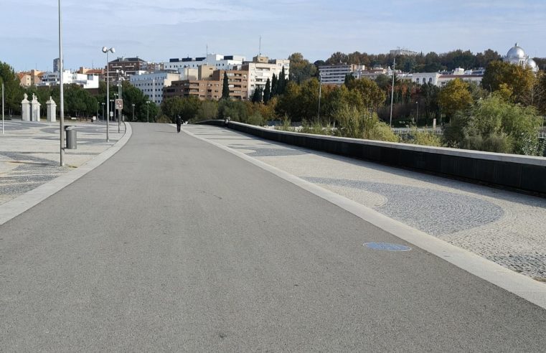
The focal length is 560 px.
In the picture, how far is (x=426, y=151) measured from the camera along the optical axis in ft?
56.9

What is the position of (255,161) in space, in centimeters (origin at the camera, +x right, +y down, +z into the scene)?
(-69, -59, 2158)

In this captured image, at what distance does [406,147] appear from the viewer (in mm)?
18781

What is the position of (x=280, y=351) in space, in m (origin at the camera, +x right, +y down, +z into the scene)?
(0.06, 1.24, 3.97)

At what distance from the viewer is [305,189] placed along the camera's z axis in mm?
13219

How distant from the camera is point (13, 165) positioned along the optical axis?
17297 millimetres

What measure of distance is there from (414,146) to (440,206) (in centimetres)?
737

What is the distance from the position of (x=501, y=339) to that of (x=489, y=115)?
25.4 metres

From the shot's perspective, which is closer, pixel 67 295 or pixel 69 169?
pixel 67 295

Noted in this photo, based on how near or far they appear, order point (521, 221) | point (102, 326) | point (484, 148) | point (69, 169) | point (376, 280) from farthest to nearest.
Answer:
1. point (484, 148)
2. point (69, 169)
3. point (521, 221)
4. point (376, 280)
5. point (102, 326)

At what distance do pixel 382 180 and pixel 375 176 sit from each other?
47.0 inches

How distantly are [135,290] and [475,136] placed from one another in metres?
22.2

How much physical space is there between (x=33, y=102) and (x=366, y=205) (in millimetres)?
73266

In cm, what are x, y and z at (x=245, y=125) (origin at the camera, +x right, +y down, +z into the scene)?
(-251, -453, 5022)

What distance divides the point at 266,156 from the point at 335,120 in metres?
11.4

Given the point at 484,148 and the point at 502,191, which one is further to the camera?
the point at 484,148

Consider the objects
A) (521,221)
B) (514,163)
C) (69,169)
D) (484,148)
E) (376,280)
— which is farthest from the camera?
(484,148)

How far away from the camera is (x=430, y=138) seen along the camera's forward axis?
26375 mm

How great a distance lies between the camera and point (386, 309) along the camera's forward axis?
488 cm

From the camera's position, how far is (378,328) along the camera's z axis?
4.44 meters

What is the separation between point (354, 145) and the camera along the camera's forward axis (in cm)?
2366

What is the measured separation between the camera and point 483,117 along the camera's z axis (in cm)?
2761

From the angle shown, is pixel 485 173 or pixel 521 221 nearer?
pixel 521 221
